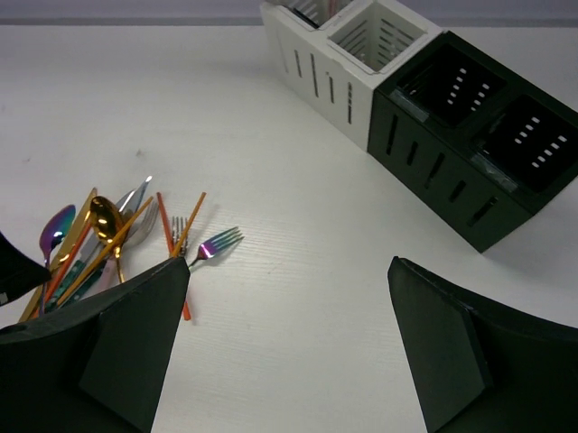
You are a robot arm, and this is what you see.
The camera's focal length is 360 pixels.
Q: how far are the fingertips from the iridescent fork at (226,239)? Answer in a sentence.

The distance separating the iridescent fork at (226,239) from the fingertips is 31.7 cm.

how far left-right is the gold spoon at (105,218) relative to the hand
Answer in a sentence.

For the fingers to line up with the gold spoon at (105,218), the hand should shift 22.7 cm to the left.

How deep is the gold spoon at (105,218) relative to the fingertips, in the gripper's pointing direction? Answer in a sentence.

Along the tool axis, the gold spoon at (105,218) sits beyond the tool tip by 20.3 cm.

